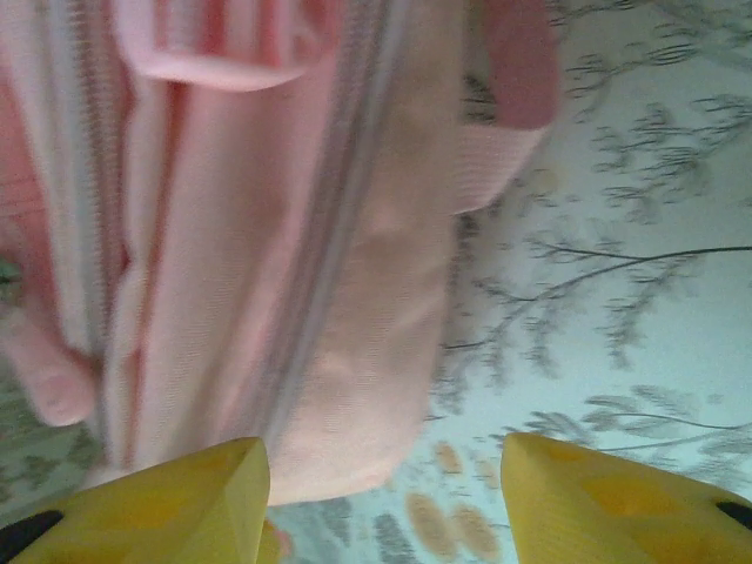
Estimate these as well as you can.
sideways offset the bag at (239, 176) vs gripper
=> left by 1.4 inches
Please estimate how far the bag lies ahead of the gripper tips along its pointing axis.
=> 1.6 inches
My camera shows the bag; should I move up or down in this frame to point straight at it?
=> up
